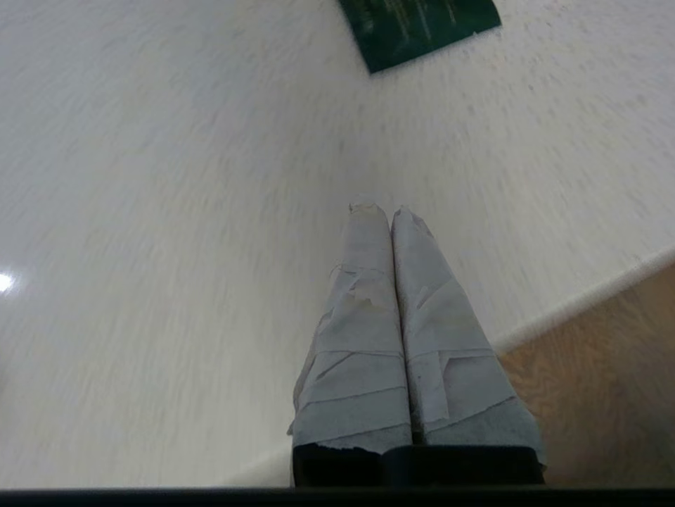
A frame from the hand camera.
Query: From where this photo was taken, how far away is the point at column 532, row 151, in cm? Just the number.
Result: 26.2
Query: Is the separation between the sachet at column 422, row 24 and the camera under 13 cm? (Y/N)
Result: N
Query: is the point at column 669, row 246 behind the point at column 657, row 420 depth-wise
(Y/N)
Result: N
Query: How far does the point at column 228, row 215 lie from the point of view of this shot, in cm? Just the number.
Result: 27.6
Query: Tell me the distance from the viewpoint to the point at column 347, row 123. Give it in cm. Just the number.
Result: 27.0
